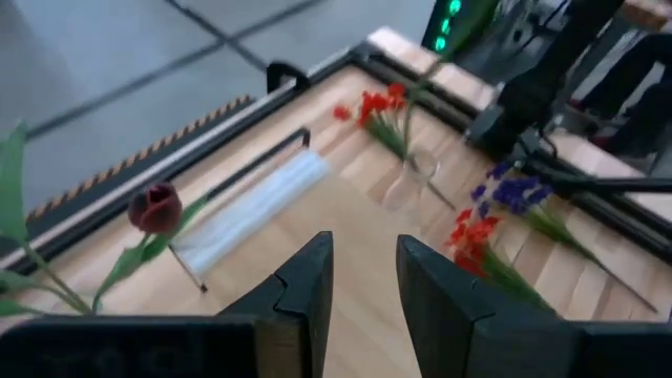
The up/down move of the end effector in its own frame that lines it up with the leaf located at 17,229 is 62 millimetres down.
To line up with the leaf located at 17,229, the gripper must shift left.
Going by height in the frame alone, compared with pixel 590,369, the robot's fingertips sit higher.
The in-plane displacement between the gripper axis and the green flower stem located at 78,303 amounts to 255 millimetres to the left and 151 millimetres down.
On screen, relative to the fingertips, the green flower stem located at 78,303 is lower.
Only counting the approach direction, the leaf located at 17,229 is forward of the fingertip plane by 139 millimetres.
